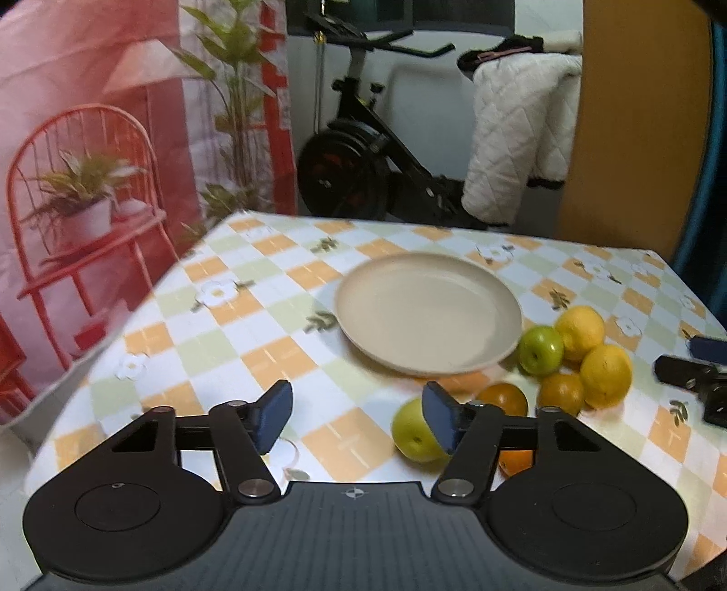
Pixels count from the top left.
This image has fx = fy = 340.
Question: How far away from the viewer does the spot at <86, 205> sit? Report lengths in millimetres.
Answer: That's 591 millimetres.

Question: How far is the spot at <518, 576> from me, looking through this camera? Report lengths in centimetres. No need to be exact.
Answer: 3 centimetres, roughly.

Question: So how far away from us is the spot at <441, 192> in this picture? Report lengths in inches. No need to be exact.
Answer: The spot at <441, 192> sits about 37 inches away.

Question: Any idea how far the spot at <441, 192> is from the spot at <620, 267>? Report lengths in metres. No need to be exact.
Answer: roughly 0.59 metres

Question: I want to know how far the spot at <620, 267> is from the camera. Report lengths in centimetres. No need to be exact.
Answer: Maybe 45 centimetres.

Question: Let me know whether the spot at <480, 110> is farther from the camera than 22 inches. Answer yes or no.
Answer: yes

